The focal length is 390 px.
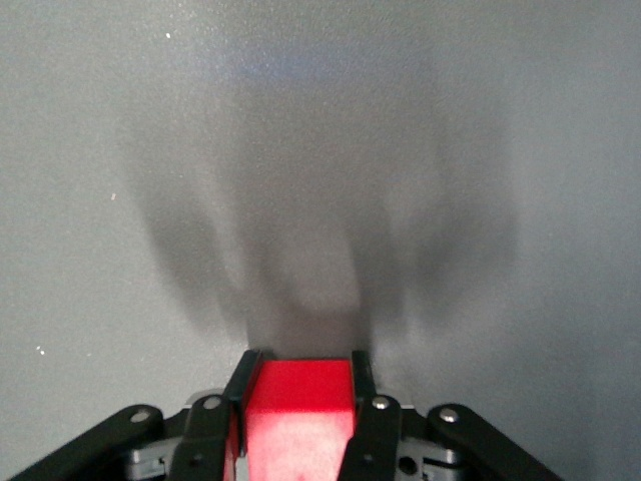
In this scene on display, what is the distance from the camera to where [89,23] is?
0.432 feet

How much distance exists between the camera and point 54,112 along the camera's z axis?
138mm

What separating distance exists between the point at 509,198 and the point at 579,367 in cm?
8.1

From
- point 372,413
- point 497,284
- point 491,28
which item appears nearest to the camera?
point 372,413

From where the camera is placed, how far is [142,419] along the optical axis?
108mm

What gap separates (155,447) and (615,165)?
18.3cm

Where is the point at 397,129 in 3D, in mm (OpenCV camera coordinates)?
(27, -41, 141)

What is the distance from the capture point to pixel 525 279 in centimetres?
15.5

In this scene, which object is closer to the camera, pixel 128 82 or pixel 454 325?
pixel 128 82

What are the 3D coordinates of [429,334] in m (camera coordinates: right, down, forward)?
(0.044, 0.038, 0.159)

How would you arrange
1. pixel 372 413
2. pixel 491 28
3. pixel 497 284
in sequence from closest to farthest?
1. pixel 372 413
2. pixel 491 28
3. pixel 497 284

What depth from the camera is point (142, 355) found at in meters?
0.159

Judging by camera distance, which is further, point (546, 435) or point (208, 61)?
point (546, 435)

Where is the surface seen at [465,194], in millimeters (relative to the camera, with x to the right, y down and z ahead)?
(54, -18, 147)

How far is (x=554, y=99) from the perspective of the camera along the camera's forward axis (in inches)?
5.52

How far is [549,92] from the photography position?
0.140 m

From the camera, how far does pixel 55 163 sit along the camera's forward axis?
14.2cm

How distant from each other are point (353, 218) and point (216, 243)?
2.09 inches

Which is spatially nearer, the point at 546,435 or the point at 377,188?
the point at 377,188

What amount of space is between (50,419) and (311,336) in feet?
0.389

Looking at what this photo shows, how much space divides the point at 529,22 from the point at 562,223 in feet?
0.245

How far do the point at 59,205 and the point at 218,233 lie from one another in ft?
0.199

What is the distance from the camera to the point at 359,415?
11.2 cm
